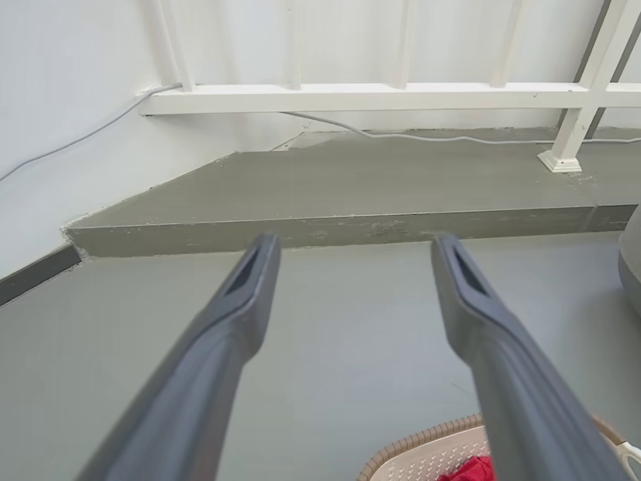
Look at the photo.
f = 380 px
Please tell me the depth of the basket at (425, 462) as seen from the camera.
A) 38.4cm
B) 80.3cm
A
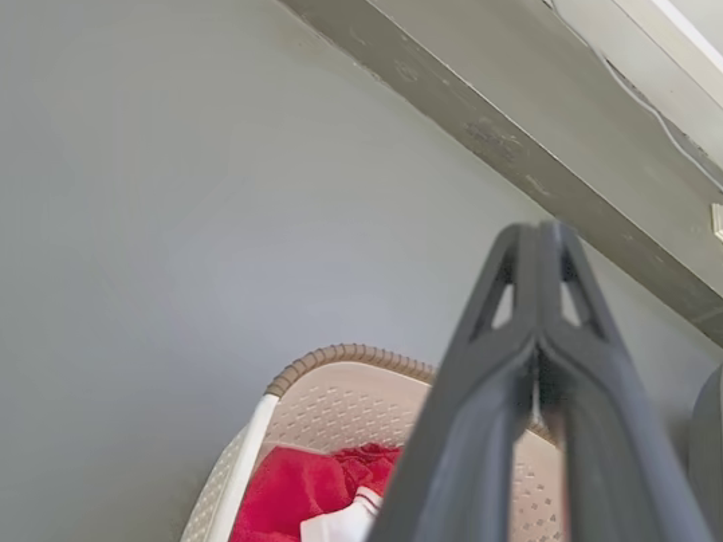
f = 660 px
Please tell me the depth of pixel (703, 10) as seen from the camera.
A) 90.3cm
B) 42.5cm
A
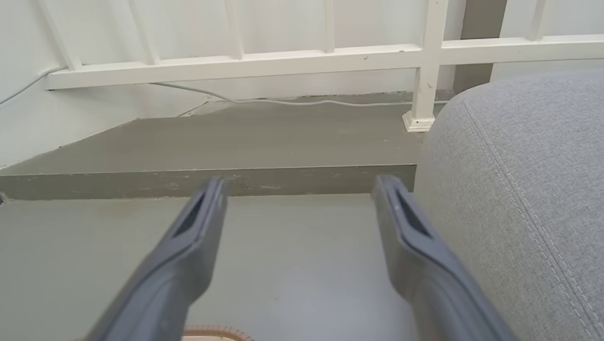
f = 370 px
Please tell me the depth of pixel (445, 204) as seen from the camera.
A) 22.1cm
B) 39.3cm
C) 69.9cm
D) 124.5cm
B
